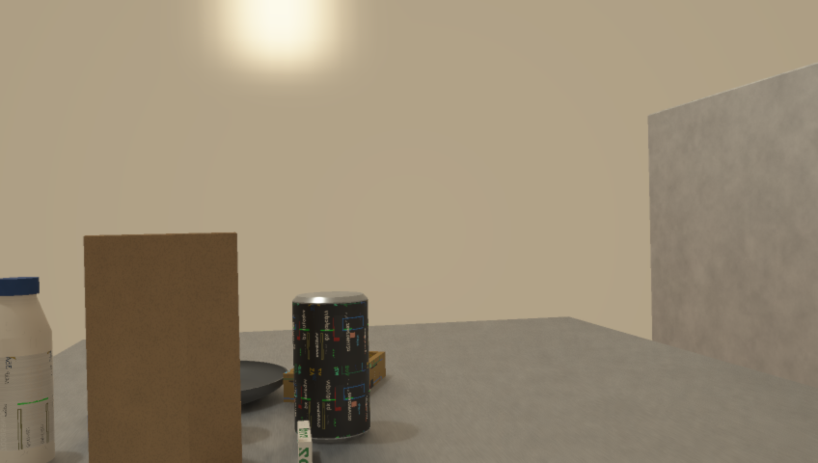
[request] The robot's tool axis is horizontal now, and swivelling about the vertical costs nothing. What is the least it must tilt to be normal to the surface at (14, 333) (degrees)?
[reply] Approximately 19°.
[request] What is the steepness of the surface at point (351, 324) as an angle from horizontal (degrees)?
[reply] Approximately 90°.
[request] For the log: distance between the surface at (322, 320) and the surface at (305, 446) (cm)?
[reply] Approximately 11.0cm.
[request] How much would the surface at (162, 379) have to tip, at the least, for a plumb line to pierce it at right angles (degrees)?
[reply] Approximately 90°.
